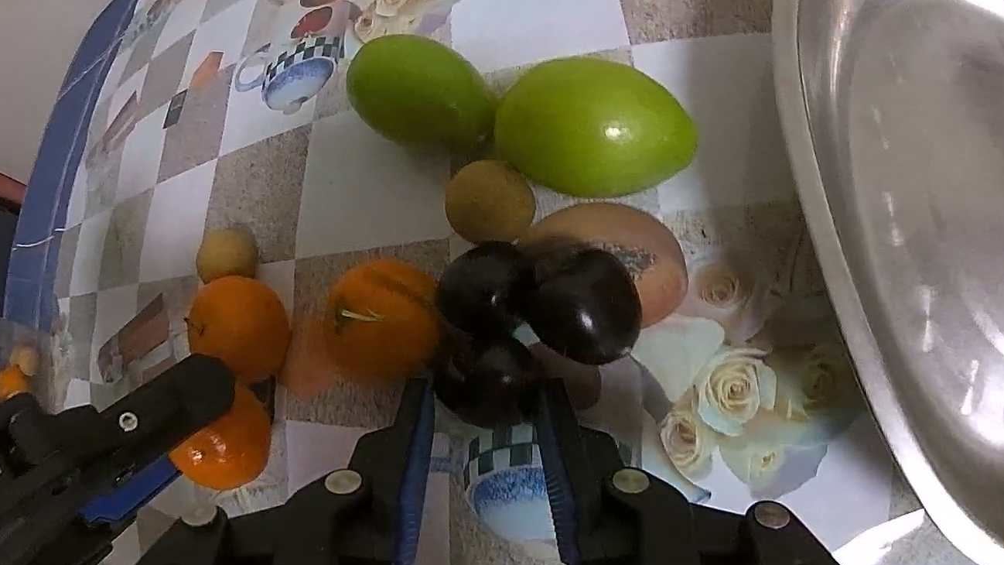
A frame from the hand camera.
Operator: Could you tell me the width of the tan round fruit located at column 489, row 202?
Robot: 0.025 metres
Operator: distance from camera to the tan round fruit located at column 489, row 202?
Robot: 0.125 metres
